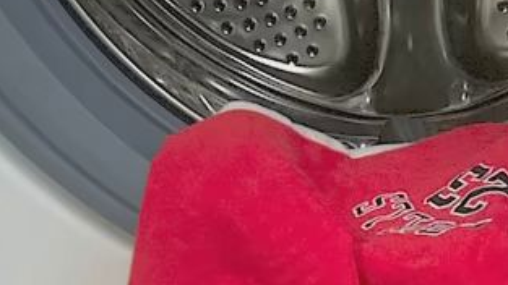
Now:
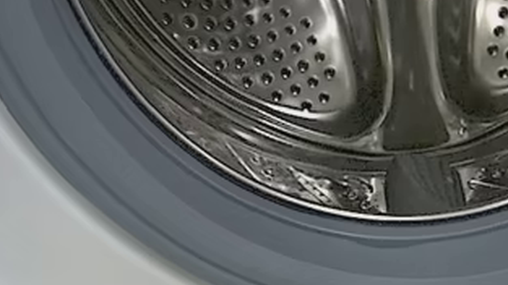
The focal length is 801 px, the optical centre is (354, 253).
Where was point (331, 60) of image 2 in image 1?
[323, 8]
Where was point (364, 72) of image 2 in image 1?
[358, 23]
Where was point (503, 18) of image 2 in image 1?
out of view
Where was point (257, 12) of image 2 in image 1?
out of view
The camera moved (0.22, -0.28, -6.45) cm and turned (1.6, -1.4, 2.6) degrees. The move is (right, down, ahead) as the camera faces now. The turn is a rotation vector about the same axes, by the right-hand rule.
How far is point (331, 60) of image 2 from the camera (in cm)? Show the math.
In image 1: (323, 8)
Lens distortion: small
Without the rotation = (323, 8) rotated by (-1.6, 1.4, -2.6) degrees = (332, 34)
Disparity in y = 34 - 60 = -26 px
Pixels from centre = 34 - 253 = -219 px
Depth = (focal length × move down - pixels from centre × move ahead) / disparity = (801 × (-0.28) - (-219) × (-6.45)) / (-26) = (-224.28 - 1412.55) / (-26) = -1636.83 / (-26) = 63.0 cm
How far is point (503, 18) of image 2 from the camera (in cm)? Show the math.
In image 1: out of view, so can't triangulate
Depth ≈ 61.7 cm
